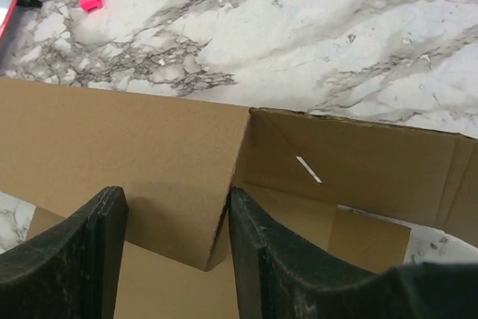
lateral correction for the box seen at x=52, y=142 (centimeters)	6.0 to the left
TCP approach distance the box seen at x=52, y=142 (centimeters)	4.2
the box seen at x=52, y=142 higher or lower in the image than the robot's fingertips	higher
